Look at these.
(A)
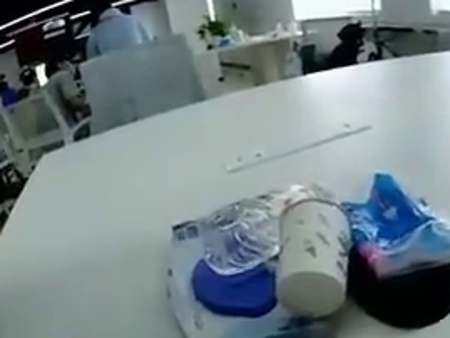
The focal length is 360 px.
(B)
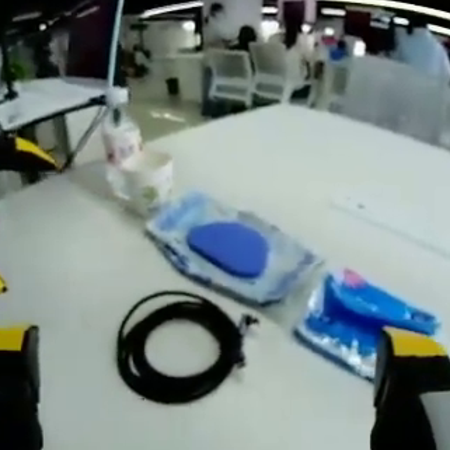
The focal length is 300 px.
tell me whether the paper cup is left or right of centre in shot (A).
right

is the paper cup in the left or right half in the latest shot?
left

